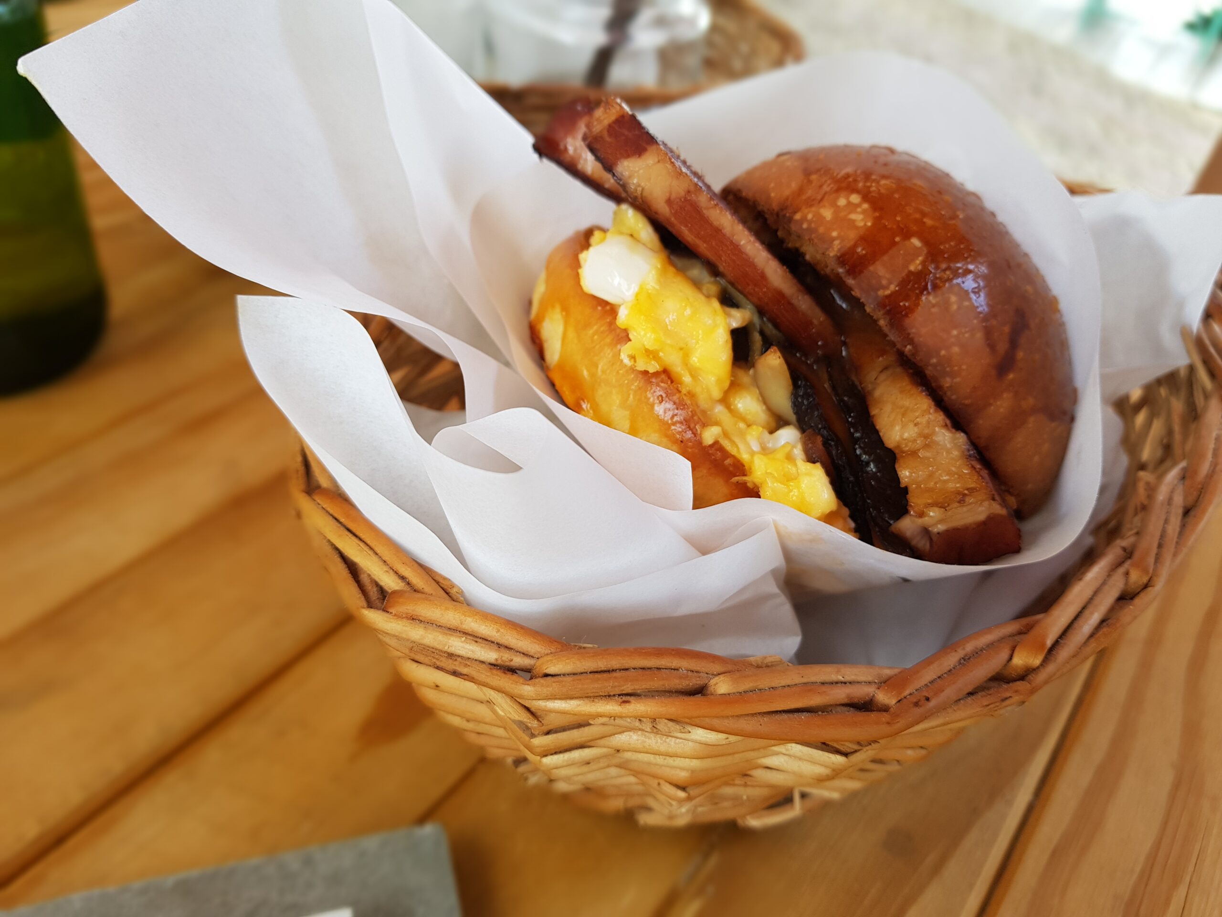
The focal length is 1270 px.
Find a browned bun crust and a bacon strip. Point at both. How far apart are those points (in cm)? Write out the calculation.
Browned bun crust: pixel (934, 293), depth ~ 27.9 cm
Bacon strip: pixel (705, 223), depth ~ 28.1 cm
Offset across the image ~ 5.3 cm
Depth offset = 28.1 - 27.9 = 0.2 cm
Distance = sqrt(offset across the image**2 + depth offset**2) = sqrt(5.3**2 + 0.2**2) = 5.3 cm
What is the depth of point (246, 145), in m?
0.295
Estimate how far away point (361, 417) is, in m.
0.275
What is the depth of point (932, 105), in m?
0.362
